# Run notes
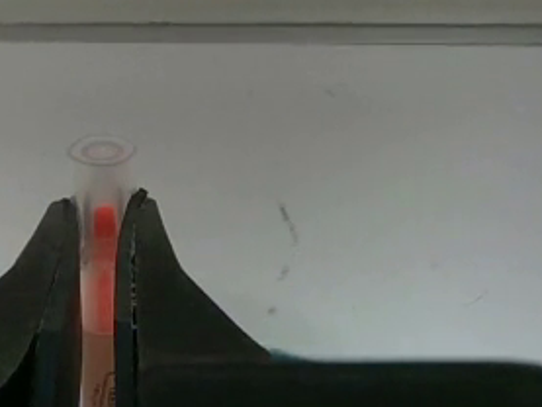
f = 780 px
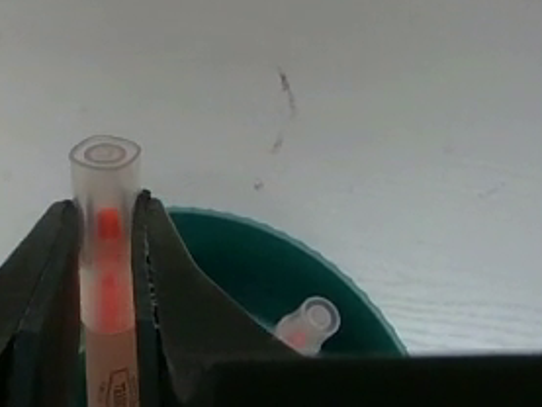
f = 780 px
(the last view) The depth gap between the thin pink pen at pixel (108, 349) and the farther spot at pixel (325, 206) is 199 mm.
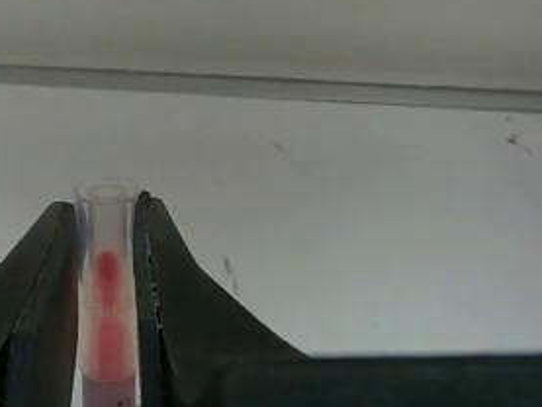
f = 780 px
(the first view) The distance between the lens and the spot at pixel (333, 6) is 490 mm.
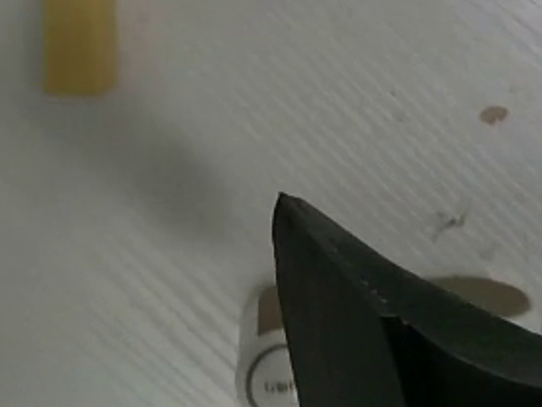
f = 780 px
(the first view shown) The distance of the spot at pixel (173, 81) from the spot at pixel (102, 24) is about 81 mm.
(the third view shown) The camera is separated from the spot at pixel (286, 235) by 430 mm.
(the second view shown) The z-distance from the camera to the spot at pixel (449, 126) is 358 mm.
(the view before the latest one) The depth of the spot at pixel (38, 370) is 83 mm.
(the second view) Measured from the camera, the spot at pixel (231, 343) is 83 mm away.
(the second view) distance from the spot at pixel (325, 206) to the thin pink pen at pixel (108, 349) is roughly 207 mm
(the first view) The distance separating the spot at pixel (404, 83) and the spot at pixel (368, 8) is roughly 62 mm.
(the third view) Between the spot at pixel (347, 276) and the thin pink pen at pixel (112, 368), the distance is 273 mm.
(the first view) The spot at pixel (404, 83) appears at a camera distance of 460 mm.
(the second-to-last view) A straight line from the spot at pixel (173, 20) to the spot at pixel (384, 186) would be 161 mm long.
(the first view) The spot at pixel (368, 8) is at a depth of 491 mm.
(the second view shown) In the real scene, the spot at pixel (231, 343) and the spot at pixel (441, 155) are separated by 283 mm, point to point.
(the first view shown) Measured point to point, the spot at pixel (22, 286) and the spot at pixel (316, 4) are 419 mm apart.
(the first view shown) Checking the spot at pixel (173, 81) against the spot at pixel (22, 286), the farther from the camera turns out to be the spot at pixel (173, 81).
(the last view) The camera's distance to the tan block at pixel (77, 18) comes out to 159 mm.
